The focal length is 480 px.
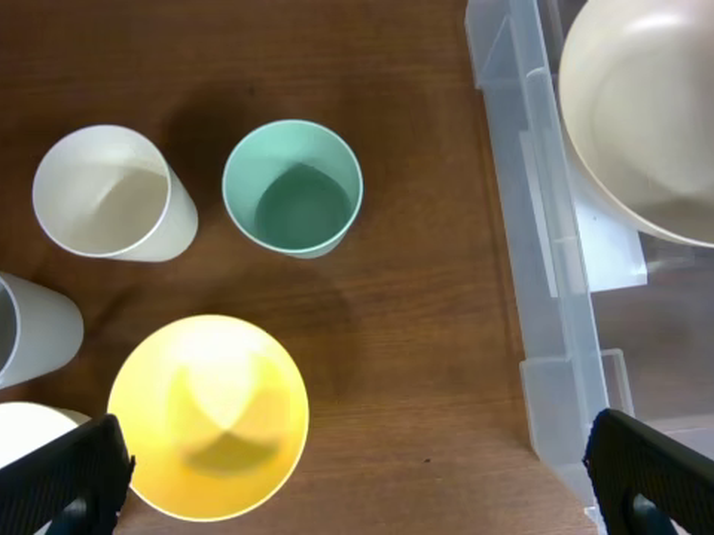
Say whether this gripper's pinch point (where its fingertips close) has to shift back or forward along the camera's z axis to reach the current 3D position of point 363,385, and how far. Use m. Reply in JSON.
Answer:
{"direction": "forward", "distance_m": 0.240}

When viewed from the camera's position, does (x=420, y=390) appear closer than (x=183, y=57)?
Yes

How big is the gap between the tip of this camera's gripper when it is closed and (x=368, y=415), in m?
0.247

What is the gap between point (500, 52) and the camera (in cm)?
30.8

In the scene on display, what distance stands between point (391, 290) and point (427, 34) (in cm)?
20.2

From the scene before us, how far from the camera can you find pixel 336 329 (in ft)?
1.120

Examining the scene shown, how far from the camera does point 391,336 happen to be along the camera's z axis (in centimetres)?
34.0

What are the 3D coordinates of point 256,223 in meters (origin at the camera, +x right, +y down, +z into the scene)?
(-0.067, -0.030, 0.327)

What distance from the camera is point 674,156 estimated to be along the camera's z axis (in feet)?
1.155

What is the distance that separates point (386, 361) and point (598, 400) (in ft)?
0.525

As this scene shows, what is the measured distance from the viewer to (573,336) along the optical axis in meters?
0.210

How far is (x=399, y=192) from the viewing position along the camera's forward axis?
1.166 feet

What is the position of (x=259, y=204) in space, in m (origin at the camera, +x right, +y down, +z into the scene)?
(-0.066, -0.043, 0.329)

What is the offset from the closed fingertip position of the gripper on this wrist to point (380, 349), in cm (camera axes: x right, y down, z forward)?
(1.6, 2.4, 24.4)

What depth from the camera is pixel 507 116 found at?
0.338 m

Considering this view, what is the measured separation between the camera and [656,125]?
35.6 centimetres

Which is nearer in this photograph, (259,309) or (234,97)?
(259,309)

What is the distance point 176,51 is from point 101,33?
0.061 meters

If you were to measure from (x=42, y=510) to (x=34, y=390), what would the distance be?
324mm

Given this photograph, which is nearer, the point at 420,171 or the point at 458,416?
the point at 458,416

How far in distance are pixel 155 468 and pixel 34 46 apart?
33.1cm

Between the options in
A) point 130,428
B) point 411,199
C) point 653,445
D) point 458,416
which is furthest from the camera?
point 411,199

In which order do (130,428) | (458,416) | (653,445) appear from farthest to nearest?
(458,416), (130,428), (653,445)

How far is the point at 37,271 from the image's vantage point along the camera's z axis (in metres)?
0.350

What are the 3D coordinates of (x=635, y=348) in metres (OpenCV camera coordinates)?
(0.197, 0.057, 0.336)

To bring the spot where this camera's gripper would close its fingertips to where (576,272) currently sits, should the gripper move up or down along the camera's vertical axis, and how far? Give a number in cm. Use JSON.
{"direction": "up", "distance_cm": 3.2}

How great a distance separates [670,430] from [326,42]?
37.7 cm
